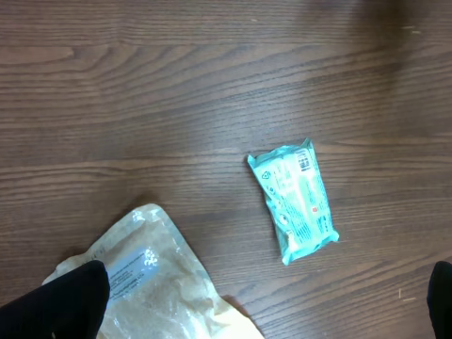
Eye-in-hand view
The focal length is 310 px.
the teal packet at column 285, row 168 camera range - 0.35 metres
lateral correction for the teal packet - right
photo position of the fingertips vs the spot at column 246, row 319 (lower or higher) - higher
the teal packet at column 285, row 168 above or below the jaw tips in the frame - above
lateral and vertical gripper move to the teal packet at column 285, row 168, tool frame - right 0.02 metres; down 0.08 metres
